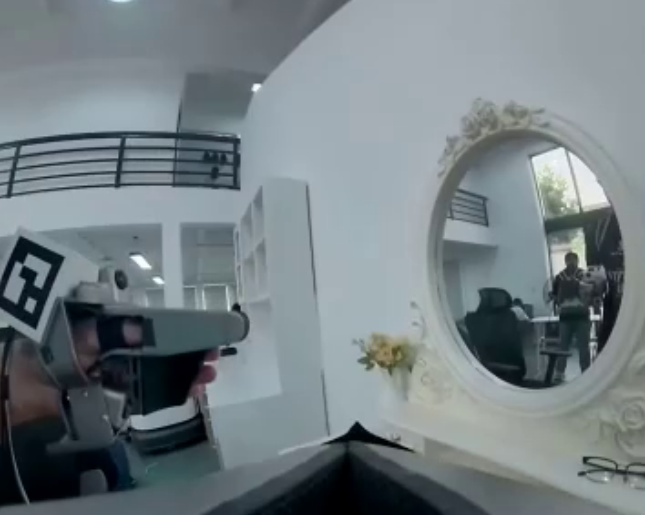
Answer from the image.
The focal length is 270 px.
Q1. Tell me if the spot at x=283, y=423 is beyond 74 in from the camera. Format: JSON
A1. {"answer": false}

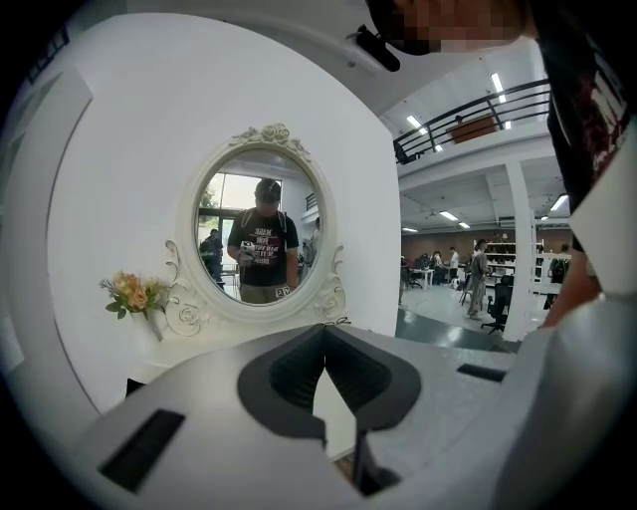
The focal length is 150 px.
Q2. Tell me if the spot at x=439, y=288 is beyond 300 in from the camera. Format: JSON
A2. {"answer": false}

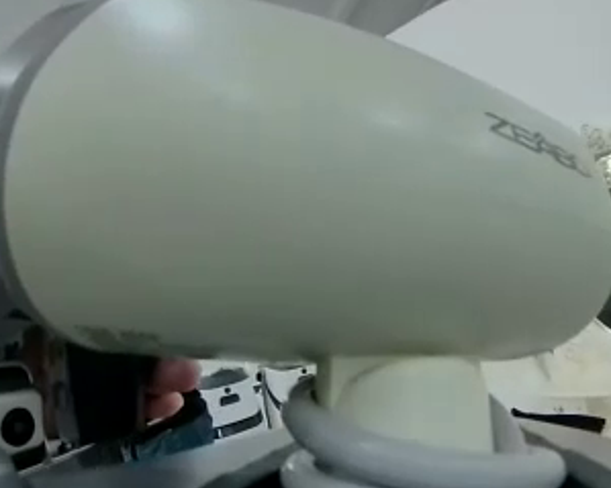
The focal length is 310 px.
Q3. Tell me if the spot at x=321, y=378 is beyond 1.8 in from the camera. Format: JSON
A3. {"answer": true}

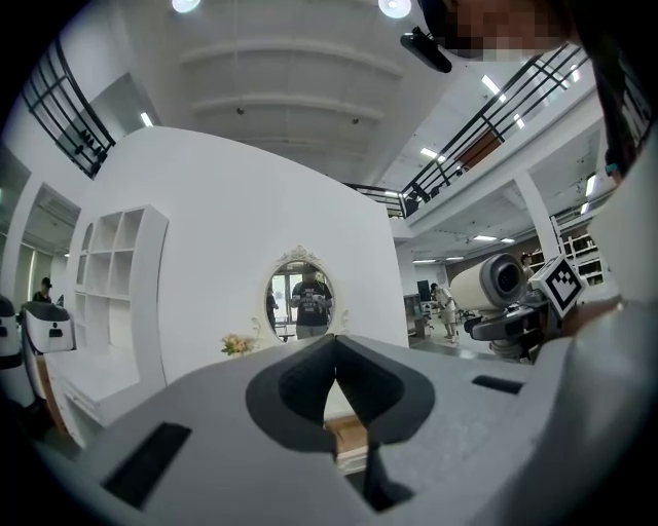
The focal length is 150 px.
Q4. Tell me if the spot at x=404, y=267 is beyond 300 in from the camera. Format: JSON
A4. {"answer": false}

